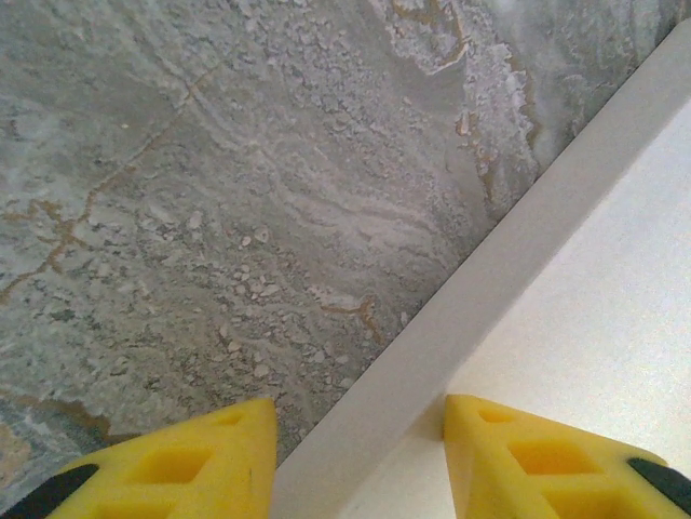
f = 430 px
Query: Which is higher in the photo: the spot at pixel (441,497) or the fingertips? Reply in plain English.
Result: In the photo, the fingertips appear higher than the spot at pixel (441,497).
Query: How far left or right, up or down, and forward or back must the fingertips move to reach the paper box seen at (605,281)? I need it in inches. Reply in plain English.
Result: 2.5 inches to the right, 0.8 inches up and 1.0 inches forward.
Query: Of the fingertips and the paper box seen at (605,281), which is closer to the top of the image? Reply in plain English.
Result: The paper box seen at (605,281) is closer to the top edge than the fingertips.
